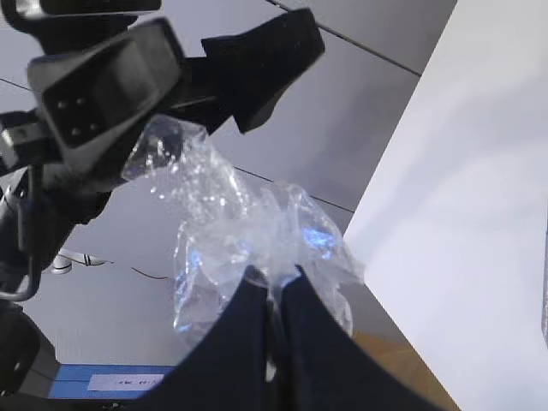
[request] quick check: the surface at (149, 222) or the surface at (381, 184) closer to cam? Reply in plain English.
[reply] Should be the surface at (381, 184).
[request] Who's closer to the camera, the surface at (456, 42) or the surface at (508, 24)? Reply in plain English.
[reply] The surface at (508, 24) is nearer.
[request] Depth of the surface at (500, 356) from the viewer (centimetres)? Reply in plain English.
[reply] Roughly 40.0 centimeters.
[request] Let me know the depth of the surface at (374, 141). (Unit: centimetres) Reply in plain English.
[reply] Around 118.7 centimeters.
